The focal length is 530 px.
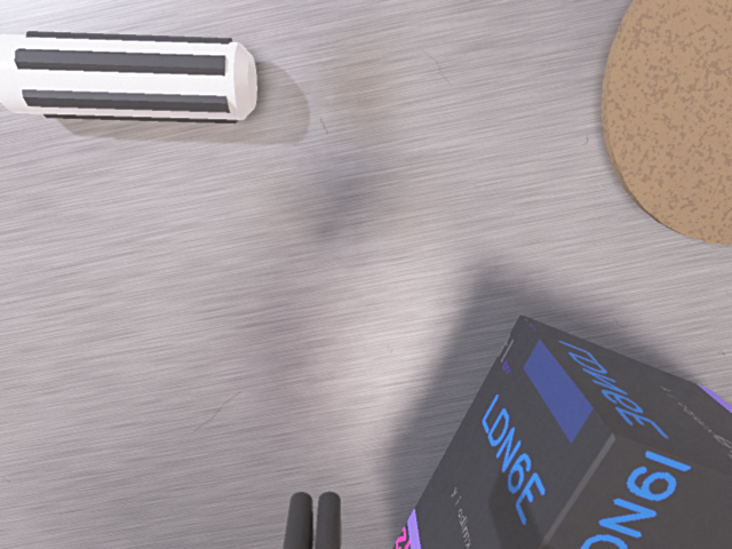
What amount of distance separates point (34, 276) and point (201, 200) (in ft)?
0.20

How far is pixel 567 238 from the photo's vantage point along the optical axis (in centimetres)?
16.7

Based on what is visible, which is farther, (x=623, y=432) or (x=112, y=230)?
(x=112, y=230)

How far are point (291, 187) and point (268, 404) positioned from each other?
0.250 feet

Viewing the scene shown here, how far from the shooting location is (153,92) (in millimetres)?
133

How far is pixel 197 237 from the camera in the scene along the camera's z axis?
165 mm

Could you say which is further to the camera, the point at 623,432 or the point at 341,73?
the point at 341,73

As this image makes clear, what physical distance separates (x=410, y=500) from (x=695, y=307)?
0.12 meters

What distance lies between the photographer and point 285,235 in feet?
0.54

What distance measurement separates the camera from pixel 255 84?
0.477 ft

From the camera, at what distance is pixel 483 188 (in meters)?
0.16

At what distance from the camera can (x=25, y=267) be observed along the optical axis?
0.17m

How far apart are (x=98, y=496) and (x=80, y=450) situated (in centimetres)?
2.1

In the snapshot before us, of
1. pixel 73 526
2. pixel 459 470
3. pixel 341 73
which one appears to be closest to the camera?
pixel 341 73

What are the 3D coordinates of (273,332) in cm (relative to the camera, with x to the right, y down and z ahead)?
(-3.0, 1.9, 17.5)

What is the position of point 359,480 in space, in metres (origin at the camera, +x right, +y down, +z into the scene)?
(-0.002, 0.076, 0.195)

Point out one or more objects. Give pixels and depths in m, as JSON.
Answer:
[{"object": "screwdriver", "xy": [127, 77], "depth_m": 0.131}, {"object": "box", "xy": [580, 456], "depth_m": 0.119}]

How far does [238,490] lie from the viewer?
0.20 m
